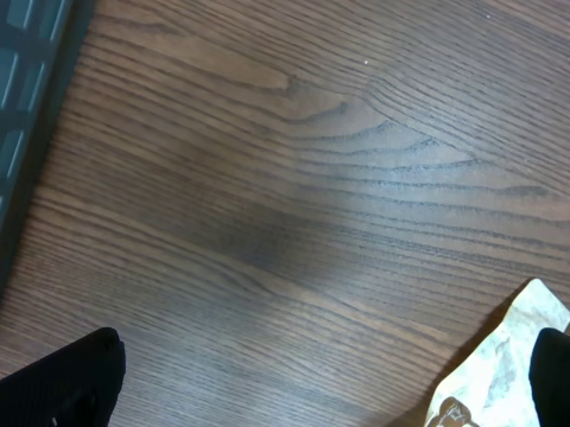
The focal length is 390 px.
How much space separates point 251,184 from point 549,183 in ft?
0.65

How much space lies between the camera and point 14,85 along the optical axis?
0.19 metres

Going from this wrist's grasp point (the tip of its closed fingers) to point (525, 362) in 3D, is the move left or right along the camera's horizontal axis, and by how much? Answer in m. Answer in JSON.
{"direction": "right", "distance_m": 0.049}

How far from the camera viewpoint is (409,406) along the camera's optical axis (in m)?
0.27

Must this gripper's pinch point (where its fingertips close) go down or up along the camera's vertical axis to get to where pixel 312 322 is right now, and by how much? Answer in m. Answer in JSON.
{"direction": "down", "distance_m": 0.041}

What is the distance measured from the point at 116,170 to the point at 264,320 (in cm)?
13.7

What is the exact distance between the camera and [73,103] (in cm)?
25.0

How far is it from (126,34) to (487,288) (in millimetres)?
286

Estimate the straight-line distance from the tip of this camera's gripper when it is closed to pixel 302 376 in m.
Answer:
0.19

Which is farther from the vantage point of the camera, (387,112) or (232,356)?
(232,356)

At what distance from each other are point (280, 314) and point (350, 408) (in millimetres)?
88

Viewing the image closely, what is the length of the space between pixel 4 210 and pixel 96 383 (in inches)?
7.20

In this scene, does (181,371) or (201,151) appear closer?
(201,151)

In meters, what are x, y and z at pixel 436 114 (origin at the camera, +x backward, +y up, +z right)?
(-0.240, 0.064, 0.097)

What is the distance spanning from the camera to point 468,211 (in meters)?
0.25

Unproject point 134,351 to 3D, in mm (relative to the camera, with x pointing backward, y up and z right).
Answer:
(-274, -95, -102)

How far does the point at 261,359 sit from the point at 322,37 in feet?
0.71

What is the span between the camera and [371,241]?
0.25 m

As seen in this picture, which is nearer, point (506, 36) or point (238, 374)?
point (506, 36)

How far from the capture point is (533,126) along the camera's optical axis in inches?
9.35

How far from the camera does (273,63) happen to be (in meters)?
0.24

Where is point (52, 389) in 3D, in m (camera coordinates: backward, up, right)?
(-0.069, -0.030, -0.039)

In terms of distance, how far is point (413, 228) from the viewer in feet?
0.82

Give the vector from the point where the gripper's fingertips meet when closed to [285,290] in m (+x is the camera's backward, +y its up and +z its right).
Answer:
(-0.167, -0.018, -0.007)

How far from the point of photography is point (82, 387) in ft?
0.25
